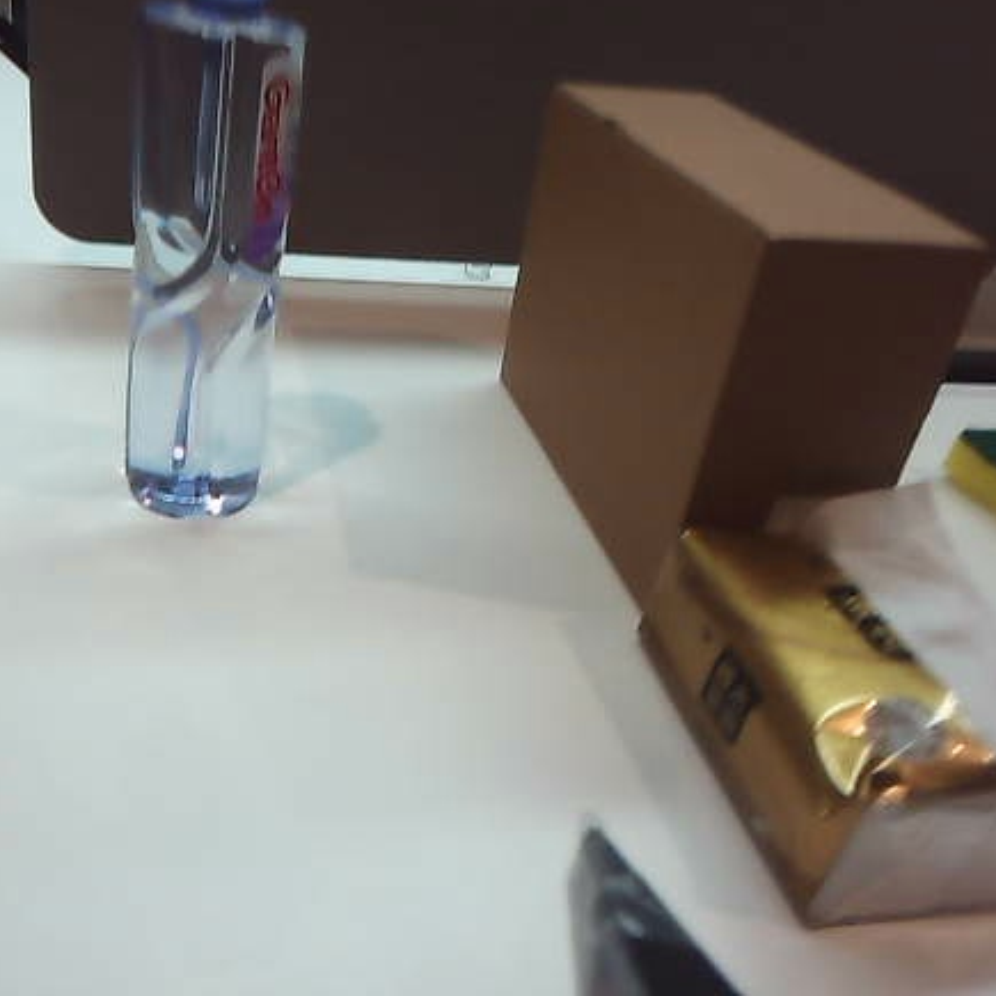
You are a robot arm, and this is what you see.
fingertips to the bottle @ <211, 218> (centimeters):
33.9
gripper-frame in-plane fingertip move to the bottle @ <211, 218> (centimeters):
left by 5.5; down by 3.8
